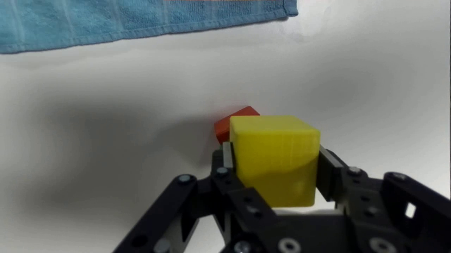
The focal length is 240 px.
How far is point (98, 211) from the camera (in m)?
0.309
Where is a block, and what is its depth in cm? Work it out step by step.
Location: (275, 141)
Edge pixels: (236, 161), (317, 161)
Size in the image = 317 - 236 = 81 px
Actual size ≈ 4.9 cm
Depth = focal length * actual size / size in the image = 240 * 4.9 / 81 = 14.5 cm
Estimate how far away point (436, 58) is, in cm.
28.5
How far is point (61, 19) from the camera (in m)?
0.247
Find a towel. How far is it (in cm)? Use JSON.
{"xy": [44, 25], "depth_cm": 24.8}
